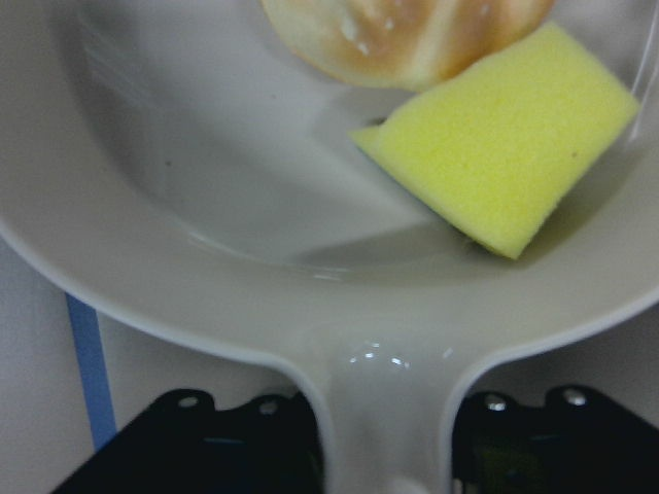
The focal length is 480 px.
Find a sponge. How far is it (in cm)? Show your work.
Pixel: (492, 144)
Opposite edges: (427, 204), (567, 35)
Size in the image = sqrt((567 - 427)**2 + (204 - 35)**2) = 219 px
Actual size ~ 6.3 cm
Depth = focal length * actual size / size in the image = 480 * 6.3 / 219 = 13.8 cm
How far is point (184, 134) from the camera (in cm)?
16.5
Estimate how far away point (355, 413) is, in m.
0.11
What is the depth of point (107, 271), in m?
0.14
